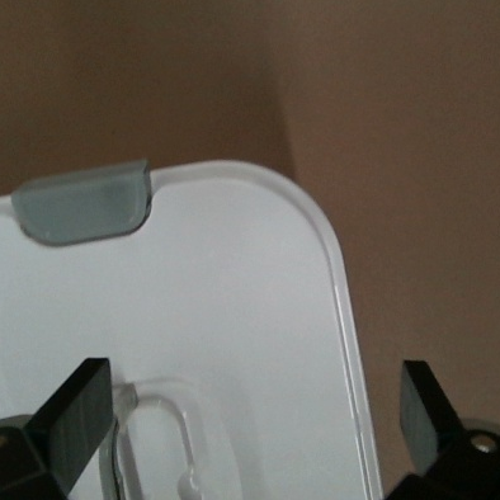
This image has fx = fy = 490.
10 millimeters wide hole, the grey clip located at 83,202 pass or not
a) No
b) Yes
a)
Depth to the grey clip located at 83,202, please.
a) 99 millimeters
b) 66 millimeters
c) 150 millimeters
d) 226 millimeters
d)
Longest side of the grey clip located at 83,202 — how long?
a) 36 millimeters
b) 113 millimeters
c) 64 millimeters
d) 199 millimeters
c)
